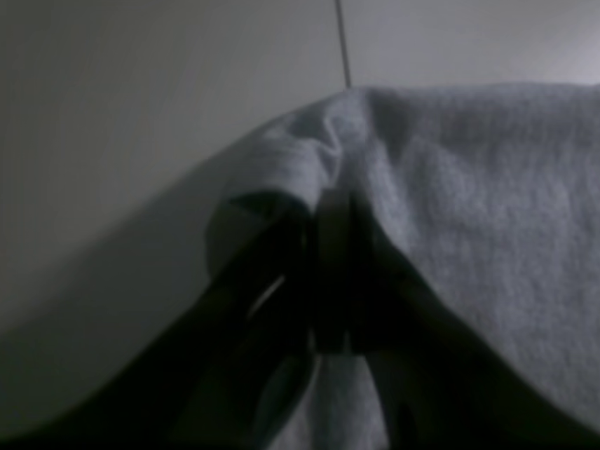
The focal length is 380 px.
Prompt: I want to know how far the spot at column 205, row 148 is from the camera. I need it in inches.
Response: Approx. 4.6 in.

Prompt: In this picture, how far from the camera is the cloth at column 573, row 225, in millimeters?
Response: Approx. 126 mm.

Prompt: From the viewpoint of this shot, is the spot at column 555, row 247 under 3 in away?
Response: No.

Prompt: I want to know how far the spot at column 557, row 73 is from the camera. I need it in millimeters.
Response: Approx. 131 mm.

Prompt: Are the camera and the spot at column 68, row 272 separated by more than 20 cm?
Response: No.

